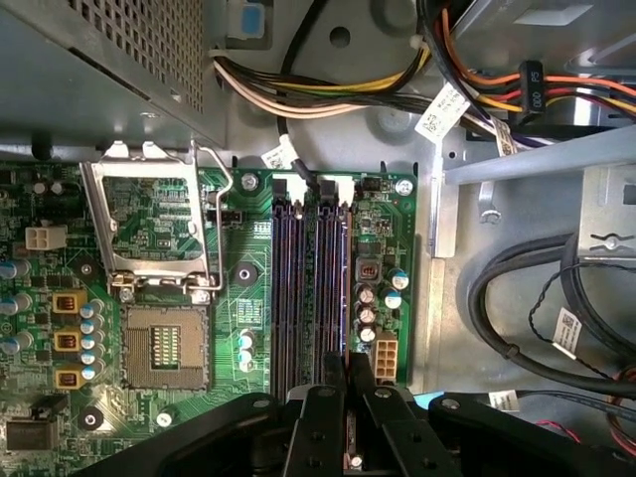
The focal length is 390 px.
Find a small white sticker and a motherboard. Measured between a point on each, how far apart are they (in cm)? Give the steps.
Small white sticker: at (500, 397), depth ≈ 19.7 cm
Motherboard: at (115, 355), depth ≈ 19.0 cm
Difference in the image plane ≈ 19.2 cm
Depth difference = 19.7 - 19.0 = 0.7 cm
Straight-line distance = sqrt(difference in the image plane^2 + depth difference^2) = sqrt(19.2^2 + 0.7^2) = 19.2 cm
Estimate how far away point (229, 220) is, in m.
0.178
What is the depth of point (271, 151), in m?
0.189
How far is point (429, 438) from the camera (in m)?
0.087
